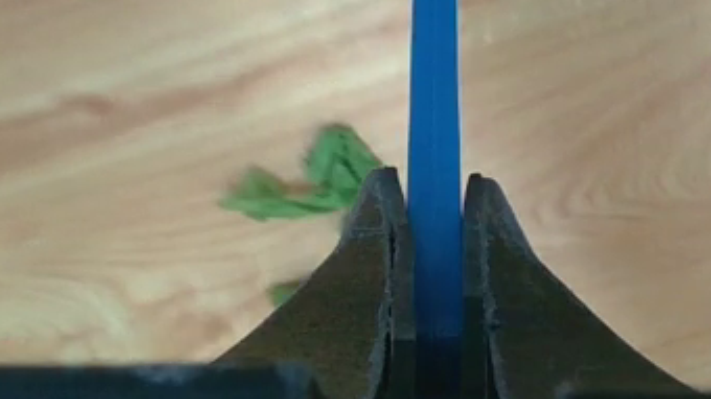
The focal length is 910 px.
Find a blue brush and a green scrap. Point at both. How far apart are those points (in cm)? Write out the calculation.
Blue brush: pixel (436, 176), depth ≈ 12.5 cm
Green scrap: pixel (264, 197), depth ≈ 33.0 cm
Gap across the image ≈ 7.1 cm
Depth gap = 33.0 − 12.5 = 20.5 cm
Total distance = √(gap across the image² + depth gap²) = √(7.1² + 20.5²) = 21.7 cm
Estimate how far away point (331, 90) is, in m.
0.324
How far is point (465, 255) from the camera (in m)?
0.104
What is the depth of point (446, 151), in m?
0.130
